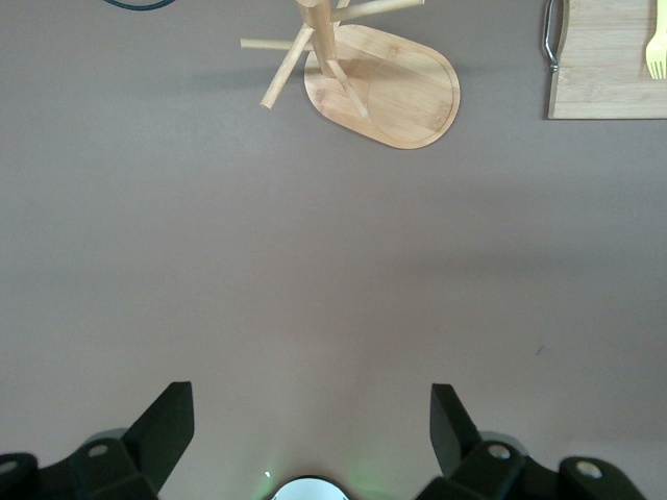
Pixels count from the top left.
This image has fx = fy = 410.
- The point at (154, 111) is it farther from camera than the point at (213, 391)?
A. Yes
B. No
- B
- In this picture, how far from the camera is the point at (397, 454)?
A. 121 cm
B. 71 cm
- B
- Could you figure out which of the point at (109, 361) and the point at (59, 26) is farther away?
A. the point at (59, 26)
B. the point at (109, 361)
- B
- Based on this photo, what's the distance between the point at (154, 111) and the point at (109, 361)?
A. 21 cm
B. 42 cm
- B
